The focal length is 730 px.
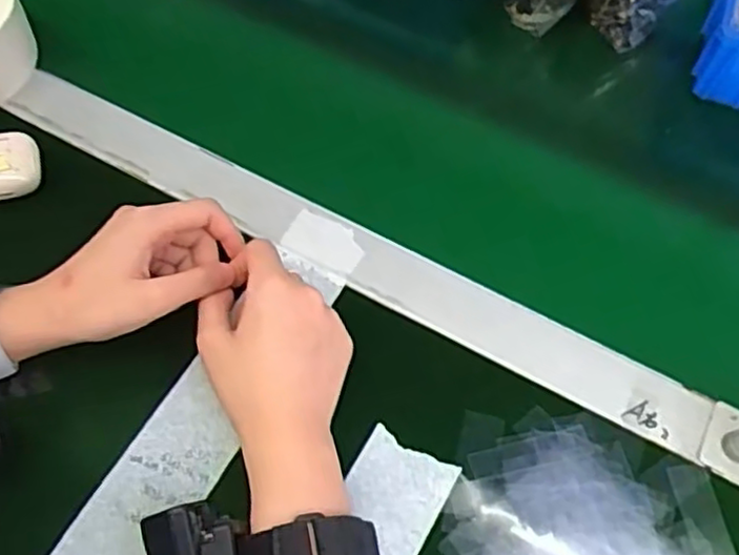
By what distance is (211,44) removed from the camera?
2.521 ft

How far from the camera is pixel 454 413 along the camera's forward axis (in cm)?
42.2

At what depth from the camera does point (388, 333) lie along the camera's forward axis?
0.45m

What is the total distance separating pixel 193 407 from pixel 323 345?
0.09 metres

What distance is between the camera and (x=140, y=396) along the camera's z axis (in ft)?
1.36

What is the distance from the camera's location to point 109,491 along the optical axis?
15.08 inches

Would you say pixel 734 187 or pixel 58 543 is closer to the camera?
pixel 58 543

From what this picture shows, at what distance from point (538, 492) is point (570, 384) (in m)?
0.07

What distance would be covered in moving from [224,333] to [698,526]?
0.27 meters

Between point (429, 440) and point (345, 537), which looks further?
point (429, 440)

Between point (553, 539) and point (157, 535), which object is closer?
point (157, 535)

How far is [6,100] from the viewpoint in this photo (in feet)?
1.64

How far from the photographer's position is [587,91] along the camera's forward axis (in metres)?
0.66

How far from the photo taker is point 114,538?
0.37 metres

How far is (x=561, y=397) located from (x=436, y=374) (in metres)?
0.07

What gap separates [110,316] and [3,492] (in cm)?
11.1

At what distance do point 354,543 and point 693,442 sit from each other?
210mm

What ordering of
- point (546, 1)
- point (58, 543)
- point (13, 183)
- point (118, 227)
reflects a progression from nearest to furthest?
point (58, 543), point (118, 227), point (13, 183), point (546, 1)

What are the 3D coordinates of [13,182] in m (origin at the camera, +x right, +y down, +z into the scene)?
(-0.229, -0.061, 0.455)

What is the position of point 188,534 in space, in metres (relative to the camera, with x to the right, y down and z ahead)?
(-0.083, 0.118, 0.329)

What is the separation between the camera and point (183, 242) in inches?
17.06

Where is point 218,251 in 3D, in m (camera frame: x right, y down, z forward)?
(-0.093, -0.016, 0.443)

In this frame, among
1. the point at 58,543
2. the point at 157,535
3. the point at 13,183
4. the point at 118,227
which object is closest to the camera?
the point at 157,535
